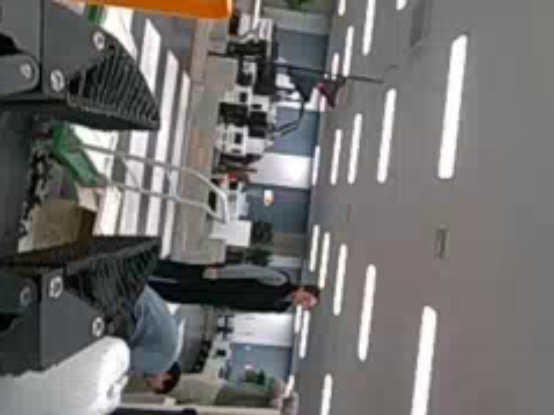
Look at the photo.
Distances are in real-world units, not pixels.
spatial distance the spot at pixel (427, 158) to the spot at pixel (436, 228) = 87.4 centimetres
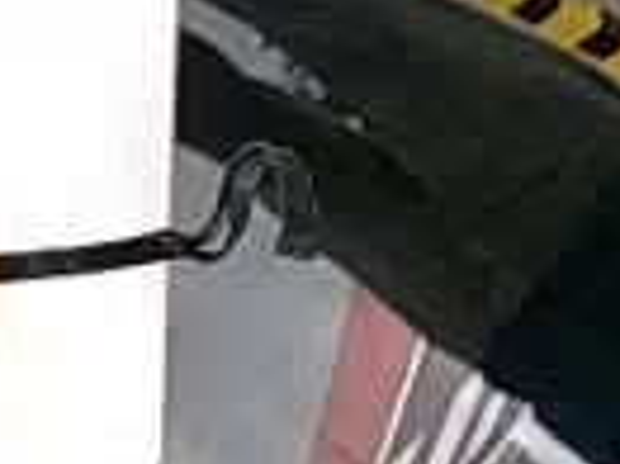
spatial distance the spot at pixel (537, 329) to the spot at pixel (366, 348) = 329.0 centimetres
